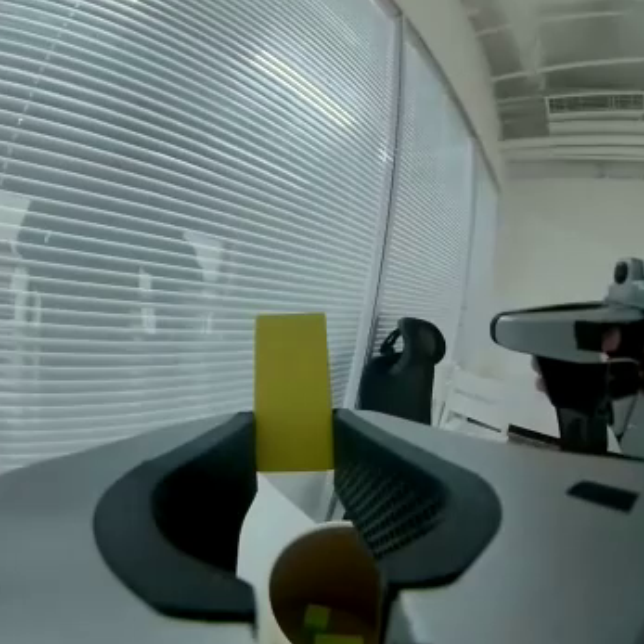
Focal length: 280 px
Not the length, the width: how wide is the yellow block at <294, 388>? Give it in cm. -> ~3.1cm.
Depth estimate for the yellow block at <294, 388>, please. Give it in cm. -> ~10.8cm.
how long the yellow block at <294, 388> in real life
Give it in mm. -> ~64mm.
